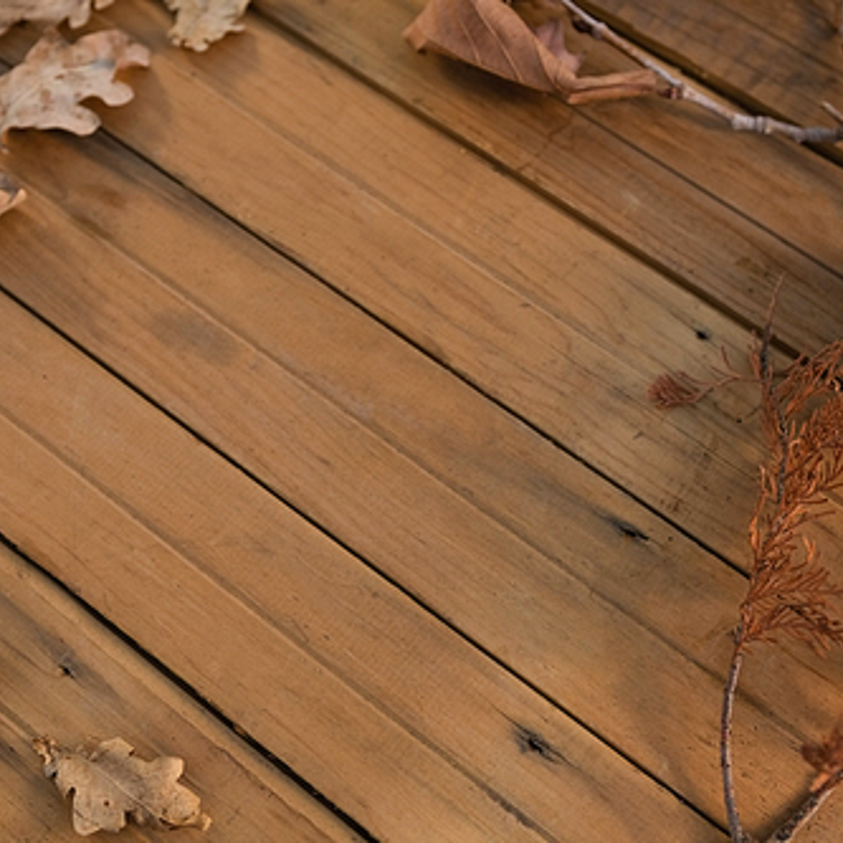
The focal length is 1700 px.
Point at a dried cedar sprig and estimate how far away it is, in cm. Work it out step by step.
Location: (798, 502)
Endpoints: (732, 836), (834, 345)
Span in pixels = sqrt((834 - 732)**2 + (836 - 345)**2) = 501 px
Real span ~ 17.6 cm
Distance from the camera = focal length * real span / span in pixels = 1700 * 17.6 / 501 = 59.7 cm
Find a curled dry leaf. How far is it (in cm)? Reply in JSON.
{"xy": [56, 87], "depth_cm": 70.6}
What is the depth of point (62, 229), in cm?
69.4
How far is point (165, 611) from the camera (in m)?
0.64
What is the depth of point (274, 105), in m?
0.71
